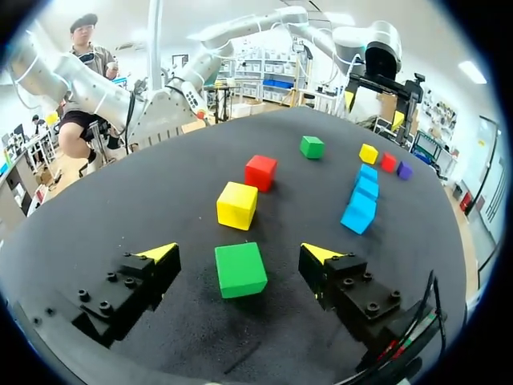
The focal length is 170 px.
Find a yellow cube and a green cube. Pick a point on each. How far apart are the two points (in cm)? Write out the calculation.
Yellow cube: pixel (238, 204), depth ~ 13.9 cm
Green cube: pixel (241, 270), depth ~ 9.4 cm
Gap in the image plane ~ 3.6 cm
Depth gap = 13.9 - 9.4 = 4.5 cm
Distance = sqrt(gap in the image plane**2 + depth gap**2) = sqrt(3.6**2 + 4.5**2) = 5.8 cm
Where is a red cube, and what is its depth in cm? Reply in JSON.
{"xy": [260, 172], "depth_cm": 18.5}
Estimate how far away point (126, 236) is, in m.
0.133
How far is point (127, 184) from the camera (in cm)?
19.7
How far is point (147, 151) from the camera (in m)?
0.272
